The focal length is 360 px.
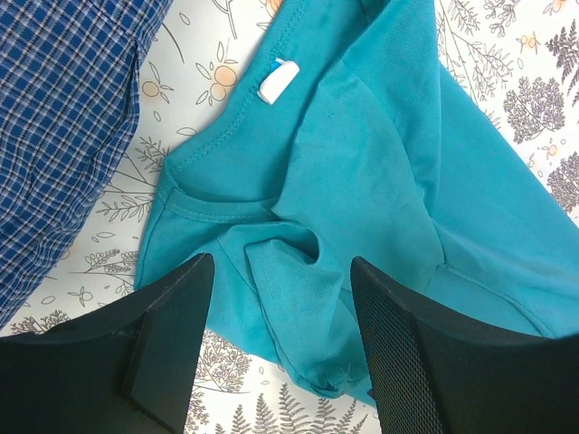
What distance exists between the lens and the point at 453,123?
0.256m

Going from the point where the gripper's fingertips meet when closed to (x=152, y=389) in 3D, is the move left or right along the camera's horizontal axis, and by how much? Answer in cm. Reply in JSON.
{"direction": "left", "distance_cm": 3.0}

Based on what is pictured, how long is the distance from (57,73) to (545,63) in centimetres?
33.9

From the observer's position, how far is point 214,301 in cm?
22.5

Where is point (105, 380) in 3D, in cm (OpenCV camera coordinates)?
(-3.1, 2.8, 6.2)

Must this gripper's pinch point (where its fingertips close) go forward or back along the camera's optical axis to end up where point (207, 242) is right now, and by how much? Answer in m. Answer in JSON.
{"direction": "forward", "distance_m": 0.067}

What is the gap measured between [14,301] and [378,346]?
16.2 cm

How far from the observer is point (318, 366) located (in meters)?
0.252

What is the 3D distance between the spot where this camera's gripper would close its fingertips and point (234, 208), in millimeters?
78

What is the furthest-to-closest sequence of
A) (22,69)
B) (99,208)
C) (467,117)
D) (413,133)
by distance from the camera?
(467,117) > (413,133) > (99,208) > (22,69)

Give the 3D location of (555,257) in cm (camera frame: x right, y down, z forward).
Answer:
(25.1, 3.4, 32.2)

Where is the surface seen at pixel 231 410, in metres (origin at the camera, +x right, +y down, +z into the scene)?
(-0.039, 0.143, 0.265)

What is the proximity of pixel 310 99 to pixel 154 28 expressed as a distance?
9.7 centimetres

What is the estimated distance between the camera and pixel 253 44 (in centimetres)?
20.5

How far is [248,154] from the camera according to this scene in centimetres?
21.7

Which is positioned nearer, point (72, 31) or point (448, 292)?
point (72, 31)

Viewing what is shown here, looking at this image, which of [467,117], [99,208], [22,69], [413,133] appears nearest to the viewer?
[22,69]

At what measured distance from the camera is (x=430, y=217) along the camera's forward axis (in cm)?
25.6

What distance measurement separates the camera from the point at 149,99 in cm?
19.4

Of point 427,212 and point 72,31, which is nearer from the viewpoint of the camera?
point 72,31

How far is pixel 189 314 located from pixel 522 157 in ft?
1.010

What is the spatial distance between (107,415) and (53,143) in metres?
0.131

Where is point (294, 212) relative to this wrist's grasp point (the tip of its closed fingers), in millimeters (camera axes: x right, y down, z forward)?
(9, -22, 65)

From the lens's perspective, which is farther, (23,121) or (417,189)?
(417,189)

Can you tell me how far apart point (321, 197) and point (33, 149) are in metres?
0.154

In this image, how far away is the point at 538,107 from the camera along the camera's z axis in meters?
0.290

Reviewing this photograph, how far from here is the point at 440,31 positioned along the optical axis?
0.242 metres
